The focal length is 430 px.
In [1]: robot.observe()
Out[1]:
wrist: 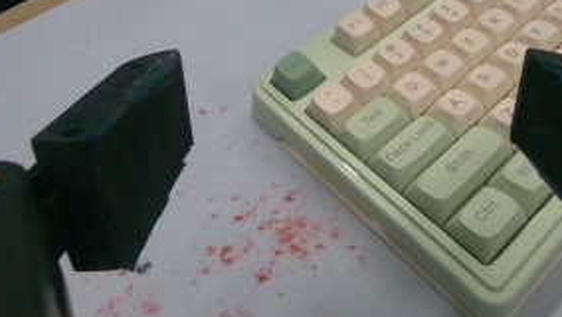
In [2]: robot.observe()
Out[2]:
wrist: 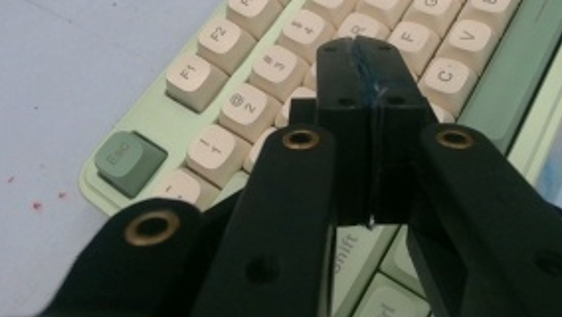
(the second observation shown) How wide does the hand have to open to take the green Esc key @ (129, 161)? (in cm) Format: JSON {"answer_cm": 1.9}
